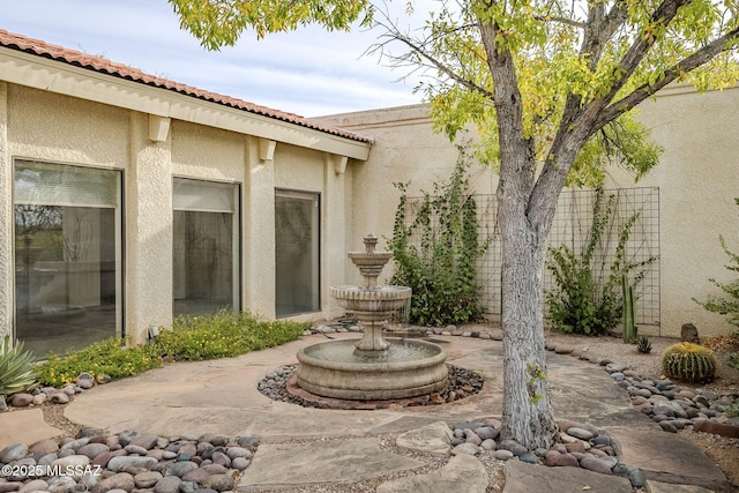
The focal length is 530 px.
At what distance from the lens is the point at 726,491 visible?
11.0ft

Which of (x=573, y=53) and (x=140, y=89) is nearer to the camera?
(x=573, y=53)

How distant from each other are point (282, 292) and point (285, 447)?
19.8 feet

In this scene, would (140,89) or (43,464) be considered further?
(140,89)

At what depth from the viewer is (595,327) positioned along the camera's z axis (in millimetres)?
9133

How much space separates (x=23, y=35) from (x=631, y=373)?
8341 millimetres

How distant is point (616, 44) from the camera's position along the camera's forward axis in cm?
543

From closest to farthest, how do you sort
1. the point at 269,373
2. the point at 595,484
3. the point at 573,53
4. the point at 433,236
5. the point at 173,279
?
the point at 595,484 → the point at 573,53 → the point at 269,373 → the point at 173,279 → the point at 433,236

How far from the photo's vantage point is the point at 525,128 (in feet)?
14.5

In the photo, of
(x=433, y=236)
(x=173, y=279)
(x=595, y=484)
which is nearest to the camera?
(x=595, y=484)

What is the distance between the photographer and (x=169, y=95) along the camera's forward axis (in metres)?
7.28

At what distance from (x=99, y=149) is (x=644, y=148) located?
6.82 m

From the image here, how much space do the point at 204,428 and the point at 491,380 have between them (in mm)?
3256

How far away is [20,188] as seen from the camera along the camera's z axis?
20.0 ft

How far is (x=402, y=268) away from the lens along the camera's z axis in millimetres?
10469

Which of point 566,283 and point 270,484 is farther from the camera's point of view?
point 566,283

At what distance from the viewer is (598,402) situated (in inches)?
207

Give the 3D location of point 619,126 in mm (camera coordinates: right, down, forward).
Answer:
(2890, -1388, 6172)

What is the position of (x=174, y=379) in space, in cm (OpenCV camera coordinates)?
(-222, 152, 610)

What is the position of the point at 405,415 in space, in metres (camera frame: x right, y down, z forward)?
(0.32, 1.50, 4.75)

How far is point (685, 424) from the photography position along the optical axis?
4.67 meters

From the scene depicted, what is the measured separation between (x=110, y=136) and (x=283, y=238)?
368cm

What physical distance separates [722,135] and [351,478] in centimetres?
840
